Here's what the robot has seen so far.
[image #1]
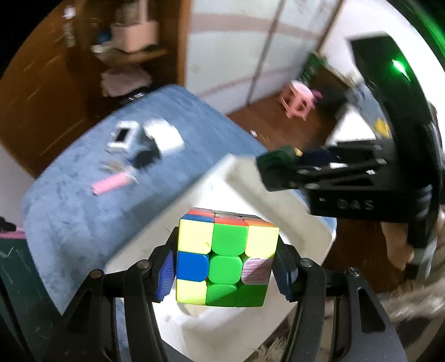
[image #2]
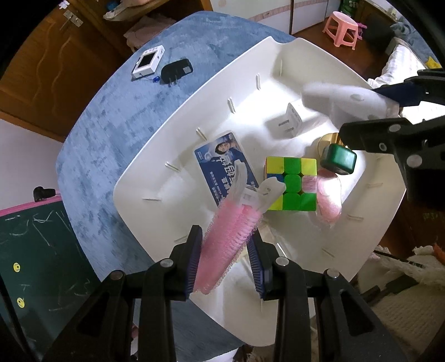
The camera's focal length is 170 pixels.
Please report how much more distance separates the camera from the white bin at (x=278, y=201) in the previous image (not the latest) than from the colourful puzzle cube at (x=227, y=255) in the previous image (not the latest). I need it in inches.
I'd say 9.0 inches.
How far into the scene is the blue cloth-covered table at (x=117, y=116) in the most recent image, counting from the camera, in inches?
Estimated at 11.1 inches.
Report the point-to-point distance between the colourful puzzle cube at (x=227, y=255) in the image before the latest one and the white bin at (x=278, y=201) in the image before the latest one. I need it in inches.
About 9.9 inches, straight-line.
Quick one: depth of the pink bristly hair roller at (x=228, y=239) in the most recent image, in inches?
That's 3.9 inches.
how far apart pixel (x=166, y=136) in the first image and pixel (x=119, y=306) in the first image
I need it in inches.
About 14.3 inches.
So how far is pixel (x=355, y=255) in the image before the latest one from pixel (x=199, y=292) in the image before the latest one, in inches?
Roughly 59.4 inches.
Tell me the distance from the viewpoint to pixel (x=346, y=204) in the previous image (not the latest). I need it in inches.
It's 2.8 inches away.
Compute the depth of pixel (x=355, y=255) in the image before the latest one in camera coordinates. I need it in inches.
I'd say 39.2 inches.
